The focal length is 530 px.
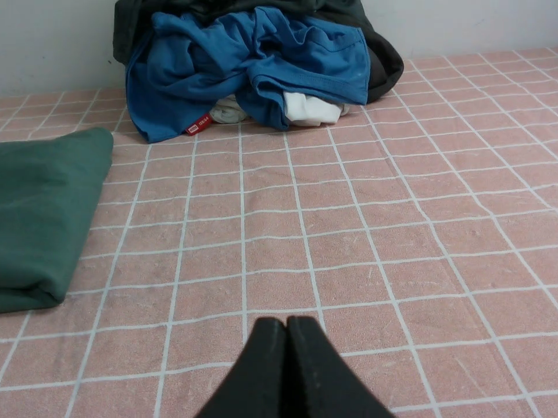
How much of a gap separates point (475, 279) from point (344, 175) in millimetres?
166

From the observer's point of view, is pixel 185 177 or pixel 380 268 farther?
pixel 185 177

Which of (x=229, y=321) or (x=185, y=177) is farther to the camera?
(x=185, y=177)

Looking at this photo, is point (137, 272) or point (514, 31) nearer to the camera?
point (137, 272)

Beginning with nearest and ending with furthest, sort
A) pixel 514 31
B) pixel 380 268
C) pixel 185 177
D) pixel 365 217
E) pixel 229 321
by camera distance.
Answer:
pixel 229 321
pixel 380 268
pixel 365 217
pixel 185 177
pixel 514 31

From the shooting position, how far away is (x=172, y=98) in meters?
0.568

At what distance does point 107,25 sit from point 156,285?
47.3 centimetres

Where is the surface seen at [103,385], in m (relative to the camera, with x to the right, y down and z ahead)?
(-0.100, 0.100, 0.296)

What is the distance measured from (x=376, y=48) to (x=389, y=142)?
13.6 centimetres

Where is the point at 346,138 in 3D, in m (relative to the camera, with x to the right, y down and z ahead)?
(0.069, -0.072, 0.543)

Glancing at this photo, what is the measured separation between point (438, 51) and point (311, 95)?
0.276 meters

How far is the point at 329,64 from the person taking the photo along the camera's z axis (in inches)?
21.68

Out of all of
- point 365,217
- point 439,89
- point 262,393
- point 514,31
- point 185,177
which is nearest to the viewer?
point 262,393

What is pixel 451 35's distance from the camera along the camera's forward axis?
72.2 centimetres

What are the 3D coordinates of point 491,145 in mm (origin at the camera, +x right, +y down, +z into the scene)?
(202, -60, 508)

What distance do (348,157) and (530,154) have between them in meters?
0.163

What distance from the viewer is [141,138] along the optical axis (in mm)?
580

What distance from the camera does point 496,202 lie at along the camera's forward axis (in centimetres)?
42.5

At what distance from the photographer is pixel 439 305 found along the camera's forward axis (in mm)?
332

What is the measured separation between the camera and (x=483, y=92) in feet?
2.039

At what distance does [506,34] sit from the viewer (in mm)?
724

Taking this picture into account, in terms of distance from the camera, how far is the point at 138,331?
0.331m

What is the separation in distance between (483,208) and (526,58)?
0.383 meters
